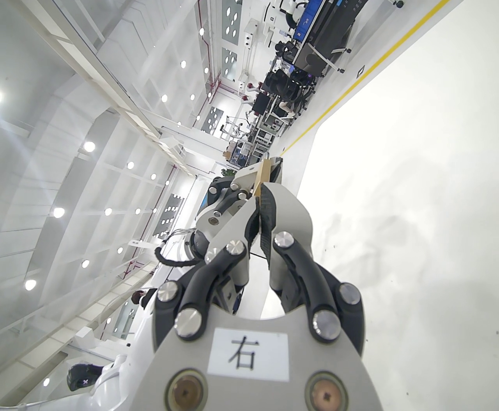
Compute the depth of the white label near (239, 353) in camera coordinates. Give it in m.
0.056 metres

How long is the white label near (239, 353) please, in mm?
25 millimetres

